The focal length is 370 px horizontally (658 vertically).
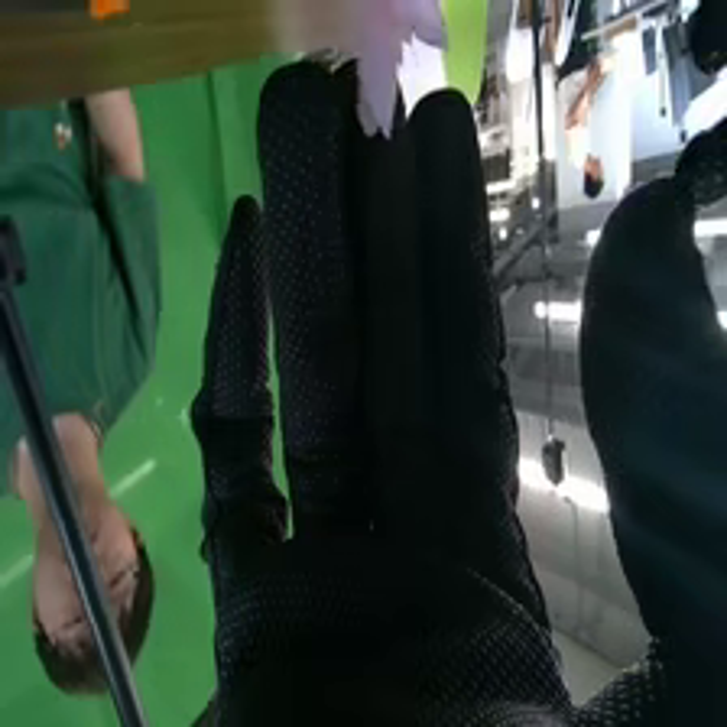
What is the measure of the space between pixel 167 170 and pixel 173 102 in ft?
0.371

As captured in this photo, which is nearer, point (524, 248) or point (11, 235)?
point (11, 235)

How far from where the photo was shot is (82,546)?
332mm

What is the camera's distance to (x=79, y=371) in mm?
627

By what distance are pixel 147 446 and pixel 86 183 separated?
60.2 centimetres

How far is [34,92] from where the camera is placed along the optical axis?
0.868ft

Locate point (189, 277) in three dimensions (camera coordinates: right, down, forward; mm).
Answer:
(-556, -147, 1147)

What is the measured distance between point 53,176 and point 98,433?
10.59 inches

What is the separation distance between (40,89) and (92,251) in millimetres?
433

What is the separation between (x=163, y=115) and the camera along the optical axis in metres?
1.054

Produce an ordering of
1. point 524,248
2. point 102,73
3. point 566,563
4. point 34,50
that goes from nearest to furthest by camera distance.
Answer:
point 34,50, point 102,73, point 566,563, point 524,248

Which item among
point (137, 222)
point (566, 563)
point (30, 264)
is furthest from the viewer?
point (566, 563)

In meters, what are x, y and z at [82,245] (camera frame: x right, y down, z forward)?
(-0.477, -0.109, 0.609)

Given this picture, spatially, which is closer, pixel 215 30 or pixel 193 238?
pixel 215 30

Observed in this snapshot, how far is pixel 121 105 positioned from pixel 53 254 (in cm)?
20.0

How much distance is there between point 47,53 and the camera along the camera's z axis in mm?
232

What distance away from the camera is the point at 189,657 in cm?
124.5

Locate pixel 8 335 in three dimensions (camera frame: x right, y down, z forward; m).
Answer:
(-0.291, -0.011, 0.295)

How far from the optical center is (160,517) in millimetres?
1158

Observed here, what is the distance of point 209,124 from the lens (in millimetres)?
1145

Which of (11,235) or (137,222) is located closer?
(11,235)

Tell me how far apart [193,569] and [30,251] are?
84.0 centimetres

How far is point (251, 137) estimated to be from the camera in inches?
48.97
